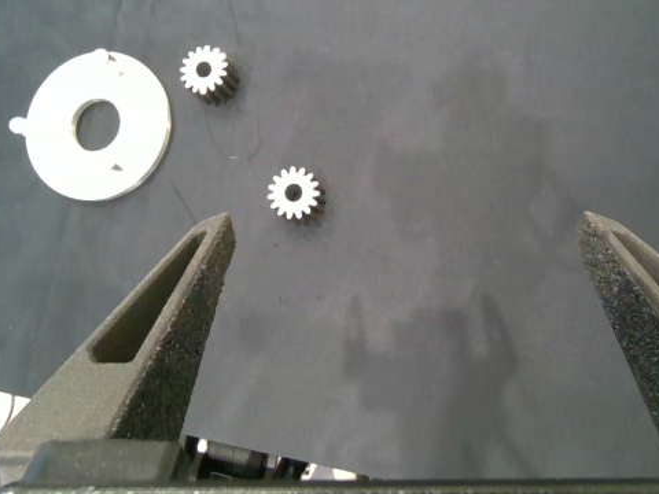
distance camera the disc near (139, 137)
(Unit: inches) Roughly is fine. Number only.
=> 16
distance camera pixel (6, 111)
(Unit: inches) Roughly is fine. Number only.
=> 18
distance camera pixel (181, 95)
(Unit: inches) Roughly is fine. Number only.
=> 16
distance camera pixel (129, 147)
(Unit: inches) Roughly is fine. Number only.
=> 16
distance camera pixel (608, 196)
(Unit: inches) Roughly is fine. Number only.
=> 13
